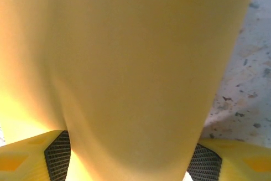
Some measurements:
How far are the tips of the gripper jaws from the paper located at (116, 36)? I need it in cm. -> I'd put it at 5.0 centimetres.
